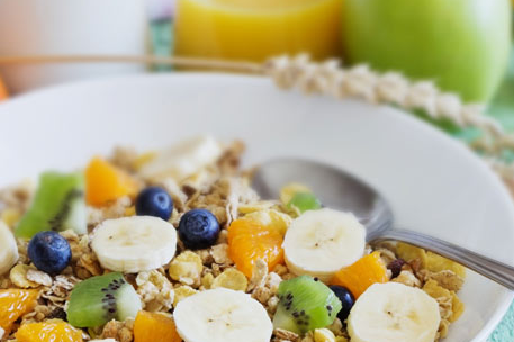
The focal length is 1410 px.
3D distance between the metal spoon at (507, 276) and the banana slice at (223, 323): 3.6in
